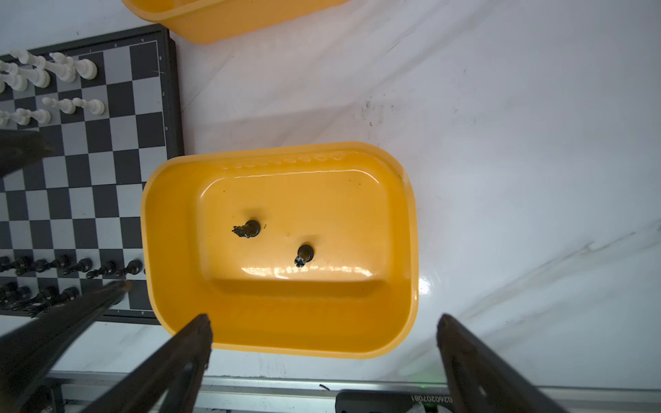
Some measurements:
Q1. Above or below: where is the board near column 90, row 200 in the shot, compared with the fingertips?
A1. The board near column 90, row 200 appears above the fingertips in the shot.

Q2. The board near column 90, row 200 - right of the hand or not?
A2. nope

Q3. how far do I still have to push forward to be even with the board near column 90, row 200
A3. Roughly 18.8 cm ahead of the tips.

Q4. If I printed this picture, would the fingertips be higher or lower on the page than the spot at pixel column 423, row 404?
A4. The fingertips are higher in the picture.

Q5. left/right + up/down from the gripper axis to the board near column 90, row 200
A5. Move the gripper 27.8 cm left and 4.4 cm down.

